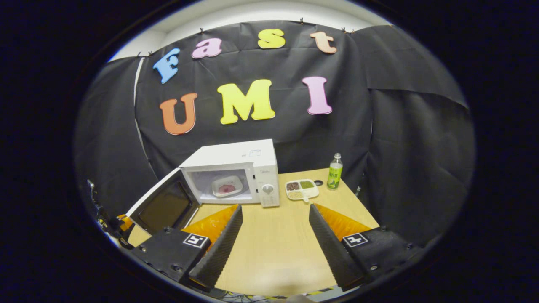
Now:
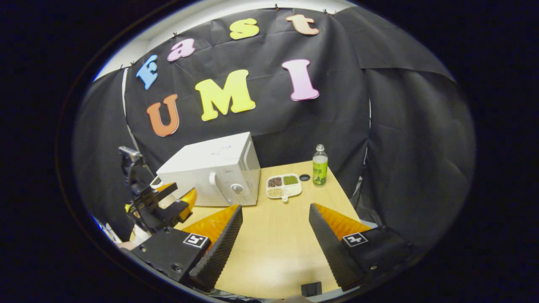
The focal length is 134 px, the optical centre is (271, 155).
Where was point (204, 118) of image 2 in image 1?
[223, 121]
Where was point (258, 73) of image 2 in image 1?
[280, 85]
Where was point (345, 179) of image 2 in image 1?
hidden
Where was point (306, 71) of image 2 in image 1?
[323, 88]
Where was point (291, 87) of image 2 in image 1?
[309, 101]
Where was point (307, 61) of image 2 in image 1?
[324, 79]
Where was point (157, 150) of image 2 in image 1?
[165, 148]
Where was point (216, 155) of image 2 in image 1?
[248, 157]
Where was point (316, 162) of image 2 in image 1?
[333, 168]
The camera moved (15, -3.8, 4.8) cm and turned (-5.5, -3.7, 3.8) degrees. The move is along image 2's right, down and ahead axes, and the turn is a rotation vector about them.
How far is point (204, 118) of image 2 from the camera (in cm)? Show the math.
Same point in image 1: (223, 121)
Lens distortion: too large to triangulate
Depth ≈ 76.2 cm
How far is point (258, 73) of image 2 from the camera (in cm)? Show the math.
Same point in image 1: (280, 85)
Lens distortion: too large to triangulate
Depth ≈ 65.4 cm
